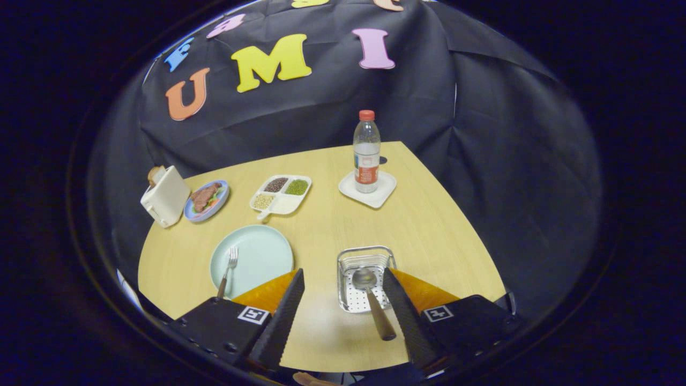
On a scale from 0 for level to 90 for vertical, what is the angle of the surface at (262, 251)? 2°
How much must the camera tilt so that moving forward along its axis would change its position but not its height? 42°
